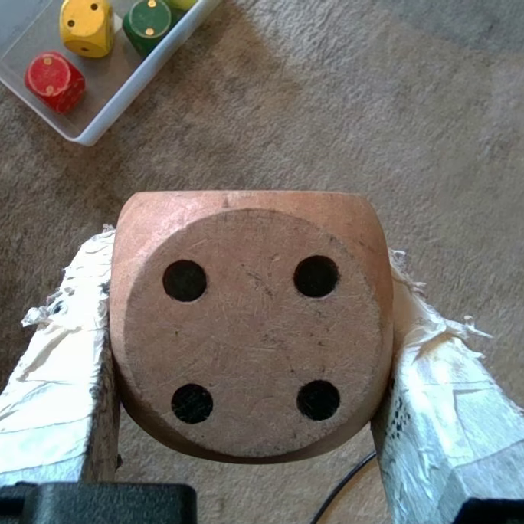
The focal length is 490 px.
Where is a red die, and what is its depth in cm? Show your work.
Position in the image: (53, 77)
Edge pixels: (40, 98), (70, 63)
Size in pixels = sqrt((70 - 40)^2 + (98 - 63)^2) = 46 px
Physical size: about 4.8 cm
Distance from the camera = focal length * physical size / size in pixels = 490 * 4.8 / 46 = 51.1 cm
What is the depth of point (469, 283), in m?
0.581
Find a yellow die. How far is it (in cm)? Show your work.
Position in the image: (90, 47)
Edge pixels: (60, 28), (112, 28)
Size in pixels = 112 - 60 = 52 px
Physical size: about 5.5 cm
Distance from the camera = focal length * physical size / size in pixels = 490 * 5.5 / 52 = 51.8 cm
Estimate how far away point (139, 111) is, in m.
0.568
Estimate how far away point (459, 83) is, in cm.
57.3
